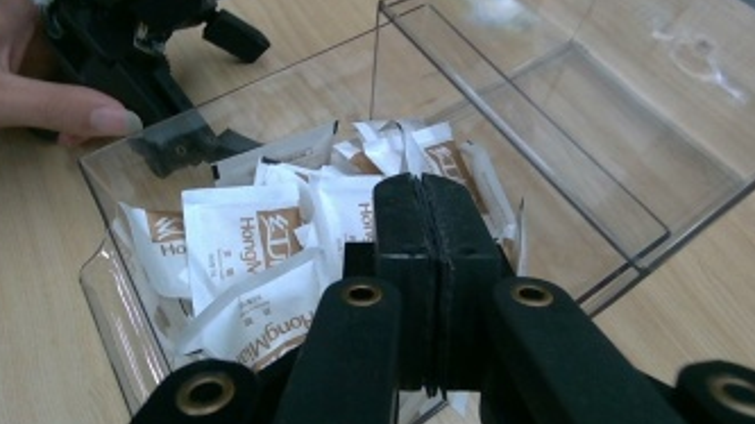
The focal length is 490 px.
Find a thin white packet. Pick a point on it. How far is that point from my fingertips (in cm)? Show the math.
Where the fingertips would meet: pixel (412, 212), depth ~ 11.2 cm
Thin white packet: pixel (159, 239), depth ~ 21.0 cm
Forward = object depth - fingertip depth = 21.0 - 11.2 = 9.8 cm
Right of the fingertips ~ -10.0 cm
Down from the fingertips ~ 1.7 cm
Total distance = sqrt(forward**2 + right**2 + down**2) = sqrt(9.8**2 + (-10.0)**2 + 1.7**2) = 14.1 cm
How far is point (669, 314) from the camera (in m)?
0.265
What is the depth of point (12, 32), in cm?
23.8
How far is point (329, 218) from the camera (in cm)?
21.2
